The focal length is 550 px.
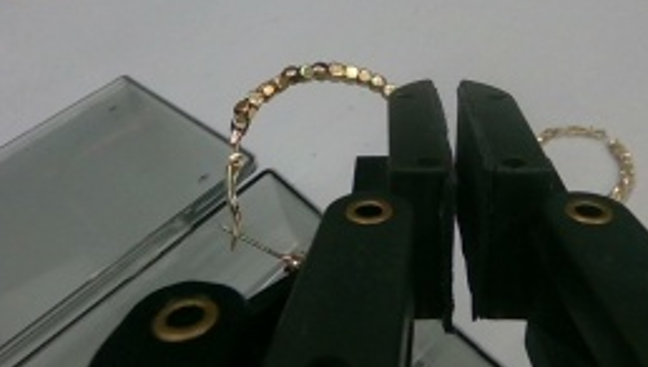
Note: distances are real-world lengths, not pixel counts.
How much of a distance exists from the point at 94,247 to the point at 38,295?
0.079 feet

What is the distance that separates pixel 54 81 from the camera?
292 millimetres

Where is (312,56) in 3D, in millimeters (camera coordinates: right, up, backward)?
(-5, 65, -277)

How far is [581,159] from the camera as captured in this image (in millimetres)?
219

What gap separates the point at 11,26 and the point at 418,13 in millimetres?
225

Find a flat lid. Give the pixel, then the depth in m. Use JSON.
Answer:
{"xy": [11, 230], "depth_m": 0.240}

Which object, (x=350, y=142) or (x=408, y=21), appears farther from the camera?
(x=408, y=21)

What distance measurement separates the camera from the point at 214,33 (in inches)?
11.69

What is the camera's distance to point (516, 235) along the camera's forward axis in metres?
0.079

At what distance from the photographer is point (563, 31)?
0.264 metres

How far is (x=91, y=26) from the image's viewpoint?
0.315 meters

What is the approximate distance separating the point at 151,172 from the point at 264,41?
0.091 meters

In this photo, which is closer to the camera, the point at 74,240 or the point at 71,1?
the point at 74,240

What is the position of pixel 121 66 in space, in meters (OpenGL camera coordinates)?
(-0.101, 0.060, -0.291)

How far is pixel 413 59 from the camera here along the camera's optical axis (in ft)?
0.875

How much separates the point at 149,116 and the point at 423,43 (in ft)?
0.451

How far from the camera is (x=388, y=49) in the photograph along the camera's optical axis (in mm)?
273

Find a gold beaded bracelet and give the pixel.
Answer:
(315, 76)

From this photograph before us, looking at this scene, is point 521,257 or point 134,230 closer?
point 521,257
